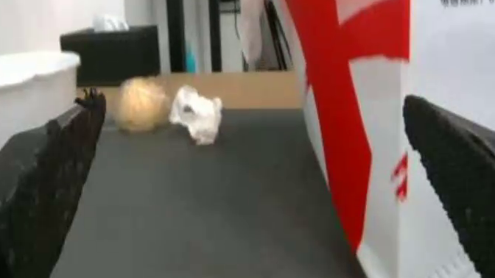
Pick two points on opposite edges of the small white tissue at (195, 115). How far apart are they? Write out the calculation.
Physical span ≈ 7.2 cm
Opposite edges: (171, 106), (219, 125)
Span in pixels = √((219 − 171)² + (125 − 106)²) = 52 px
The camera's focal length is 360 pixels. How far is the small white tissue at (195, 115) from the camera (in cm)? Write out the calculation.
Depth = focal length × physical span ÷ span in pixels = 360 × 7.2 ÷ 52 = 49.8 cm
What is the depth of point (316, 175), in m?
0.407
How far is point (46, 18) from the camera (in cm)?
99.7
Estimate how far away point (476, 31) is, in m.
0.192
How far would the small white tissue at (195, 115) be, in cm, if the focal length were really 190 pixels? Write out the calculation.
Depth = focal length × physical span ÷ span in pixels = 190 × 7.2 ÷ 52 = 26.3 cm
